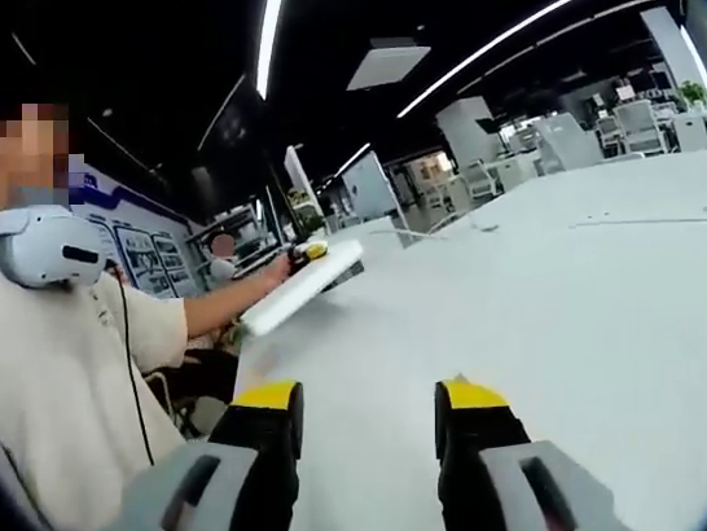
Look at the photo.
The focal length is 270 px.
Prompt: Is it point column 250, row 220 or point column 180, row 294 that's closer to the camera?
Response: Point column 180, row 294

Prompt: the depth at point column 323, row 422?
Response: 0.22m

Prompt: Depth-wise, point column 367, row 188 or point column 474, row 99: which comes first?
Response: Point column 367, row 188

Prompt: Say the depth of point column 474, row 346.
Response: 0.23m

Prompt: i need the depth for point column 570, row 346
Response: 0.16m

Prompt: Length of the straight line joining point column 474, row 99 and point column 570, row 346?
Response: 7.09m

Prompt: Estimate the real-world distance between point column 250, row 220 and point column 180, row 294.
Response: 2.15m

